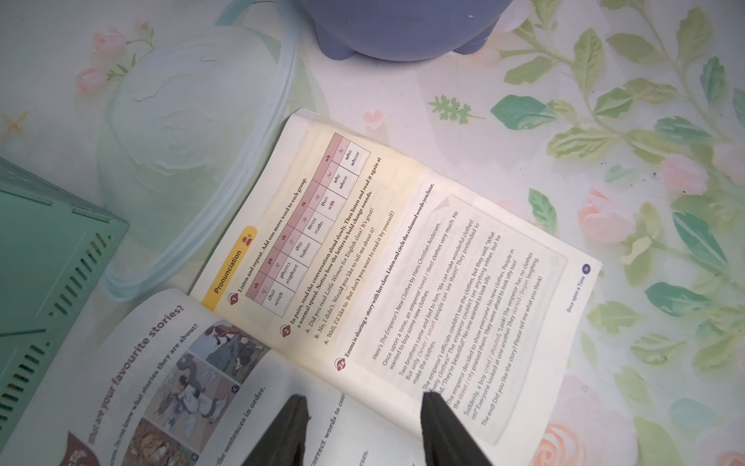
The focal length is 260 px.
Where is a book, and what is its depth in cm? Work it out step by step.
Pixel: (399, 290)
Opposite edges: (194, 286), (537, 442)
Span in pixels = √((537 - 194)² + (442 - 286)²) = 377 px
True span ≈ 27.1 cm
Depth = focal length · true span / span in pixels = 260 · 27.1 / 377 = 18.7 cm
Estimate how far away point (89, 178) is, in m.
0.212
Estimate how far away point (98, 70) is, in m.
0.226
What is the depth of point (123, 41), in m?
0.230
